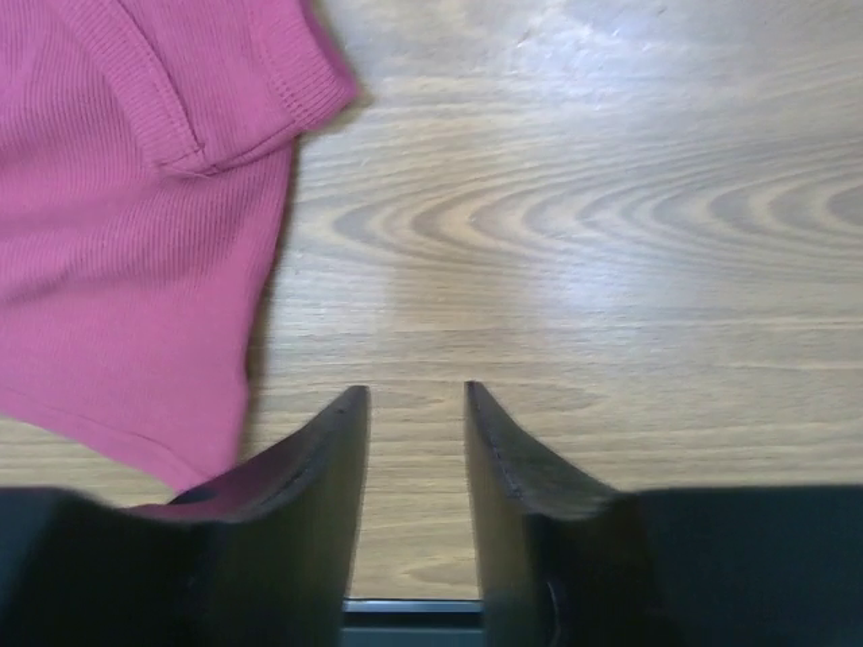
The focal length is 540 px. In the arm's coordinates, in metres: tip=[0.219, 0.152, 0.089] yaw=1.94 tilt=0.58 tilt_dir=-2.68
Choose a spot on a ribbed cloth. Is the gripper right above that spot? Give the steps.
Ribbed cloth: at (154, 115)
Going straight down, the gripper lands at: (431, 326)
Error right in the picture ≈ -0.097 m
Error up in the picture ≈ 0.080 m
Picture right, in the arm's axes = (cos(yaw), sin(yaw)) = (cos(1.94), sin(1.94)) = (-0.361, 0.933)
Picture up, in the arm's axes = (-sin(yaw), cos(yaw)) = (-0.933, -0.361)
Move = error right * picture right + error up * picture up = -0.097 * (-0.361, 0.933) + 0.080 * (-0.933, -0.361) = (-0.040, -0.119) m
Goal = tip + move = (0.219, 0.152) + (-0.040, -0.119) = (0.179, 0.033) m
Length of the move = sqrt((-0.040)^2 + (-0.119)^2) = 0.126 m
Lined up (within 0.02 m)? 0.126 >= 0.02, so no
